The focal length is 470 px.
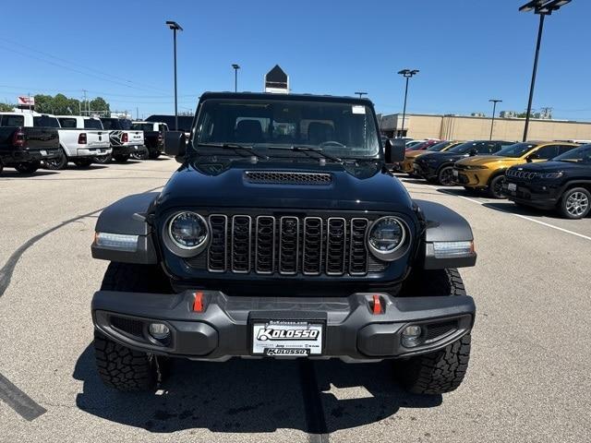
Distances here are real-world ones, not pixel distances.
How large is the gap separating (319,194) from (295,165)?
2.32 ft

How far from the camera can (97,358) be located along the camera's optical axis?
8.87ft

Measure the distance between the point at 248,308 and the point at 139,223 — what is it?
827 mm

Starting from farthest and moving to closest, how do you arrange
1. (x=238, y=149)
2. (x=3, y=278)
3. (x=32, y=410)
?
(x=3, y=278) → (x=238, y=149) → (x=32, y=410)

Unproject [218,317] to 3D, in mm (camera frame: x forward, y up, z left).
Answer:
(2225, -457, 365)

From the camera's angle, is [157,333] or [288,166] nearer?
[157,333]

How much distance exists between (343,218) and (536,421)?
1666 millimetres

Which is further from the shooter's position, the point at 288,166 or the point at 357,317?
the point at 288,166

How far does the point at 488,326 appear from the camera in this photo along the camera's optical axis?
4066mm

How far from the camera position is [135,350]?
7.98 feet

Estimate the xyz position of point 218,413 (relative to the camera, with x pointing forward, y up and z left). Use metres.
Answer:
(2.73, -1.12, 0.45)

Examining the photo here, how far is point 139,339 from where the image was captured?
93.5 inches

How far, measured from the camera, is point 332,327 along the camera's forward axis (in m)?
2.24

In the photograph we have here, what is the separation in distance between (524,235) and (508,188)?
9.68 ft

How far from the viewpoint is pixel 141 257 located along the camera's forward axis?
8.29 ft

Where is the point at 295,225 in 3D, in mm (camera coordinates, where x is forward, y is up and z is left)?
(2412, -21, 2)

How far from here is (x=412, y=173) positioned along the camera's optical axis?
17.6 meters

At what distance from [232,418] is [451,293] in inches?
57.2

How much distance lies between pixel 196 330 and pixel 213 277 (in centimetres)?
33

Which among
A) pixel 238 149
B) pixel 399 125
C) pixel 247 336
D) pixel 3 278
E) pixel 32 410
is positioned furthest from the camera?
pixel 399 125

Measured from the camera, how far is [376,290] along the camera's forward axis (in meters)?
2.56

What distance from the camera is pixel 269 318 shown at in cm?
223

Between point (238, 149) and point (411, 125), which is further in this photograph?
point (411, 125)
